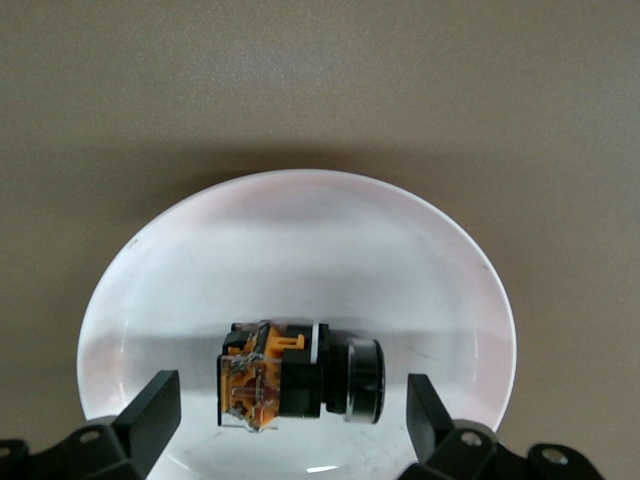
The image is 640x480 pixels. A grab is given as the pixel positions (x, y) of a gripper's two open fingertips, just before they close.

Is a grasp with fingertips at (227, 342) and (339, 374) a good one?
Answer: No

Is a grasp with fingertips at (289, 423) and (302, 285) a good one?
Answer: Yes

